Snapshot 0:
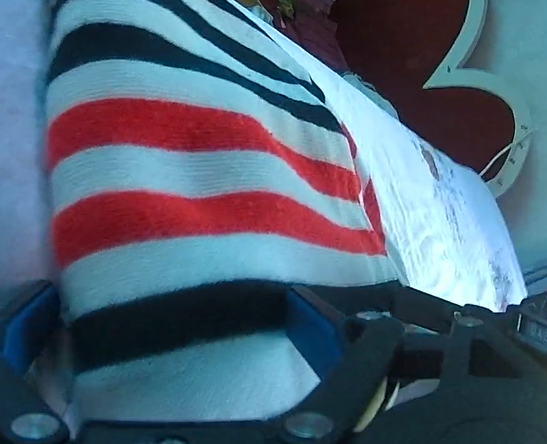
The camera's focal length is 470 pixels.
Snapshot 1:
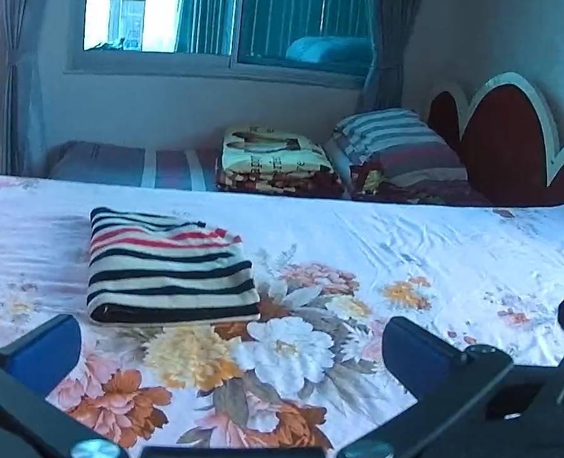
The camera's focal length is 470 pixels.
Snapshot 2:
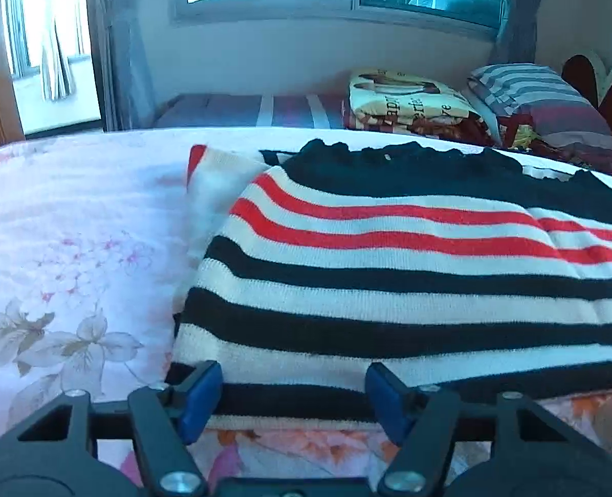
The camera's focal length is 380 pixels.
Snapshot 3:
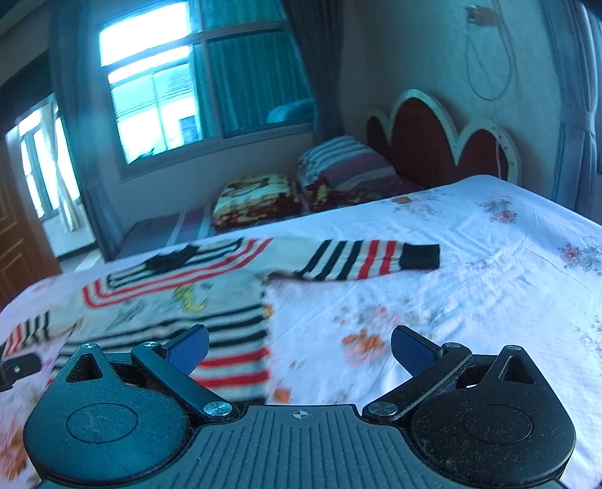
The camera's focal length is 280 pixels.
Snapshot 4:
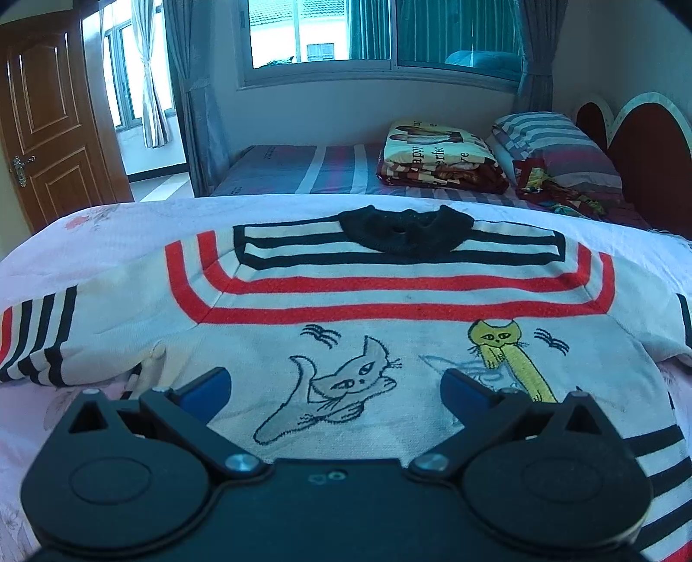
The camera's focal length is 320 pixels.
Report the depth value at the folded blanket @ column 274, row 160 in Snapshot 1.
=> 189 centimeters
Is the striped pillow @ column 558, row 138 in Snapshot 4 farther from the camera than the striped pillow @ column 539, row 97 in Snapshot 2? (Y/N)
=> N
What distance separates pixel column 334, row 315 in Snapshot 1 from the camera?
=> 65 centimeters
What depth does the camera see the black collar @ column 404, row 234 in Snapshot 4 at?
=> 35 centimeters
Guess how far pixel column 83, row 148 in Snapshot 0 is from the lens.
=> 14 centimeters
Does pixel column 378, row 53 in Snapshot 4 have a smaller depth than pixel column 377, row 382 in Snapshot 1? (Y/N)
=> N
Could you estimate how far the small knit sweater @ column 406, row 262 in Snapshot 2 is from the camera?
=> 23 centimeters
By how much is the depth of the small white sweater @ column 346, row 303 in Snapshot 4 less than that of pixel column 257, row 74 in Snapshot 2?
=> 141 centimeters
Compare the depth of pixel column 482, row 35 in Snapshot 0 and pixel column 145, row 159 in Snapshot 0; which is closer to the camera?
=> pixel column 145, row 159 in Snapshot 0
